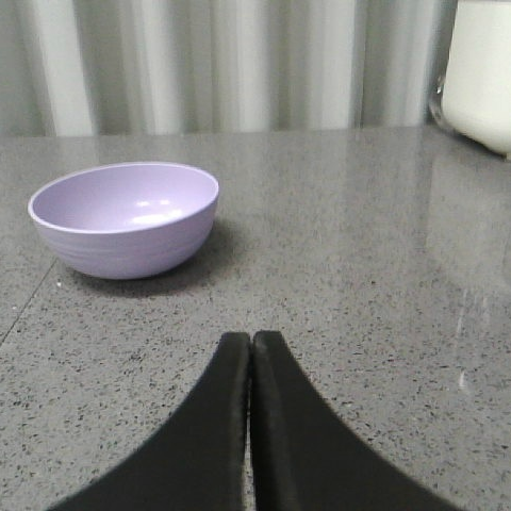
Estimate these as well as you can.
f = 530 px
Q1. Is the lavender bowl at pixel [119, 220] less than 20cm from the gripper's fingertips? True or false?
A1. False

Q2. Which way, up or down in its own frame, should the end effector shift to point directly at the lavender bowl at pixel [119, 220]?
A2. Down

